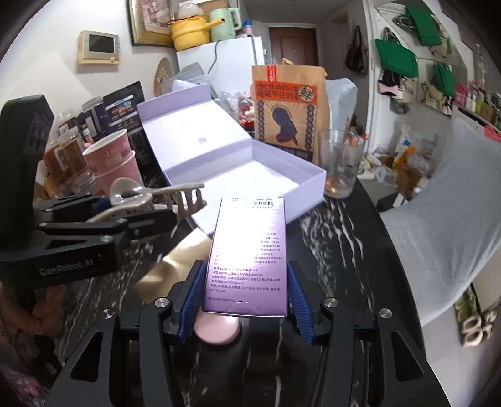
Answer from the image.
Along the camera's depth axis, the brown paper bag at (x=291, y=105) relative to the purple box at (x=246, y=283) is farther.
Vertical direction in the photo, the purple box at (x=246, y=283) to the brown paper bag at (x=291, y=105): up.
